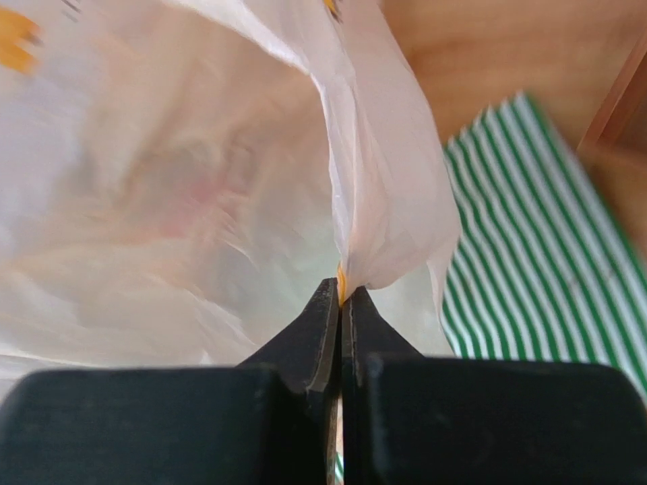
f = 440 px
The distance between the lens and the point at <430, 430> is 0.031 metres.
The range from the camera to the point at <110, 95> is 0.290 metres.
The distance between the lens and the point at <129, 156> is 0.300 metres.
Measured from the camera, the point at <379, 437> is 0.032 metres away.
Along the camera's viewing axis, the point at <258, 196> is 0.319 metres out.
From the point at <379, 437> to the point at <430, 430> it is 0.004 metres.
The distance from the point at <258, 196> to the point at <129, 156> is 0.091 metres.
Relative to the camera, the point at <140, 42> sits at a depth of 0.284 metres.
